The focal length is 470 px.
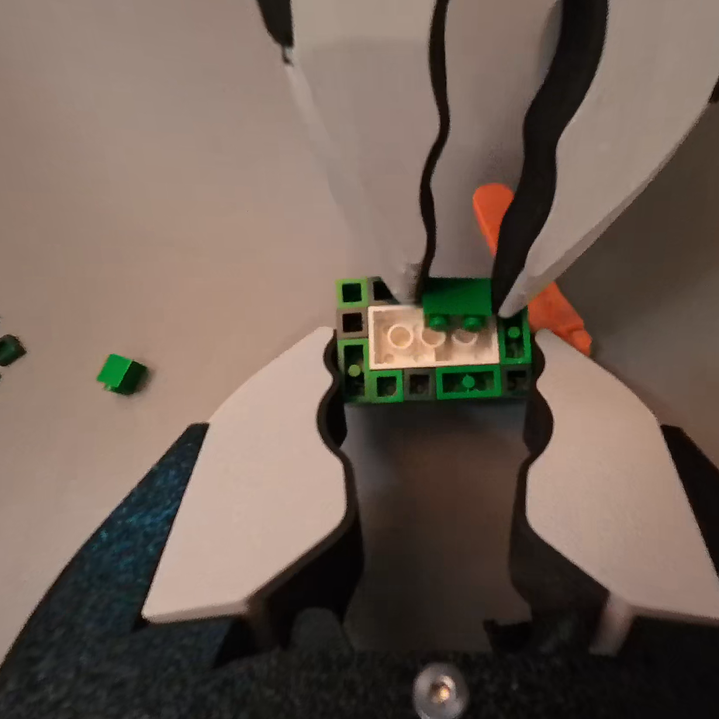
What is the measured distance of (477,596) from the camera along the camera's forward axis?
0.438 ft

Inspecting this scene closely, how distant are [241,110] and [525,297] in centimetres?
15.7

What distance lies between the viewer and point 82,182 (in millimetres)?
202

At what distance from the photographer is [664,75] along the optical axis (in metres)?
0.068

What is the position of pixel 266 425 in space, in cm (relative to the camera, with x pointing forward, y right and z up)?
(9.5, -1.7, -1.3)

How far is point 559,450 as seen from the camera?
0.080m

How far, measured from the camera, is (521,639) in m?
0.128

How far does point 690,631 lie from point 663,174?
0.564ft

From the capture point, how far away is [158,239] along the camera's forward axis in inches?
7.42

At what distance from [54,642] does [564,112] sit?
0.343 feet

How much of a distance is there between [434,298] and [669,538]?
6.9 cm

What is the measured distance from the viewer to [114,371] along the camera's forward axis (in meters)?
0.165

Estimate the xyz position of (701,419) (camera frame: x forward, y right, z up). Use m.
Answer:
(0.137, 0.112, -0.020)

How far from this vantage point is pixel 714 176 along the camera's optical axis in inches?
6.35

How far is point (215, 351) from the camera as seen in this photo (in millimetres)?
171

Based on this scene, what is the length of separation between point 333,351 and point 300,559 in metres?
0.062

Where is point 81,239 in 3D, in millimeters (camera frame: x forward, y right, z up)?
(193, -98, 44)
